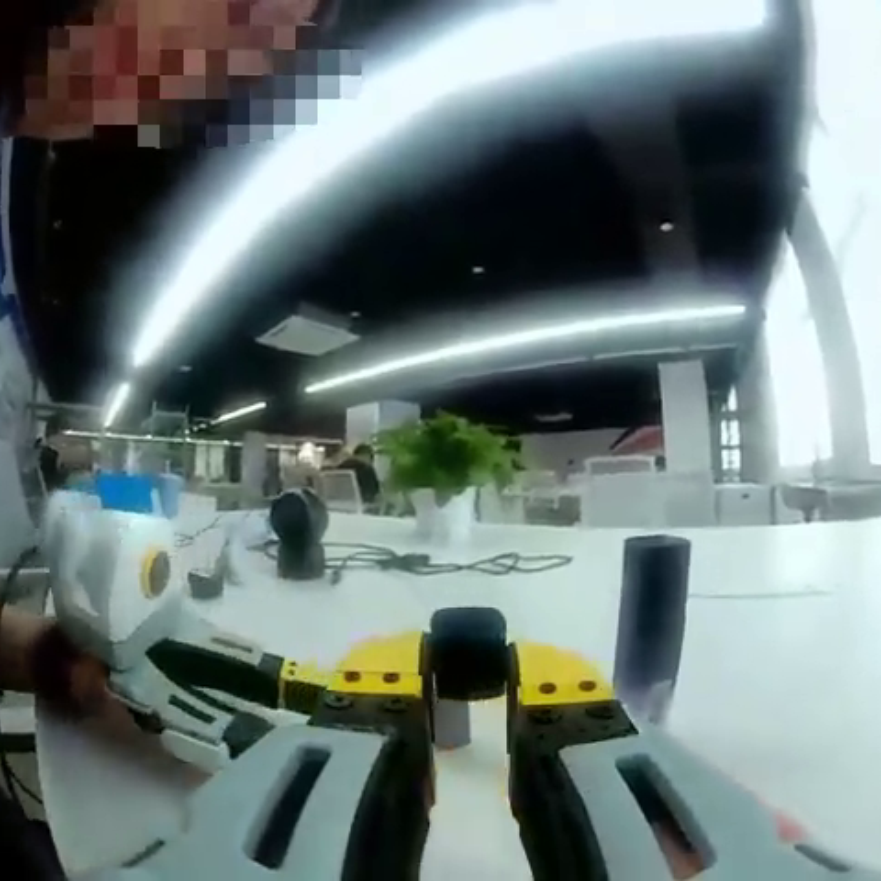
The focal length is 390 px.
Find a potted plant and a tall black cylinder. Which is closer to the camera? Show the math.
Potted plant: pixel (445, 457), depth ≈ 85.7 cm
Tall black cylinder: pixel (654, 597), depth ≈ 16.5 cm
Comparison: 16.5 < 85.7
Answer: tall black cylinder
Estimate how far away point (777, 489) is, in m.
2.007
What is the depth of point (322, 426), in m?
4.743
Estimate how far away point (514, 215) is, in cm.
231.7
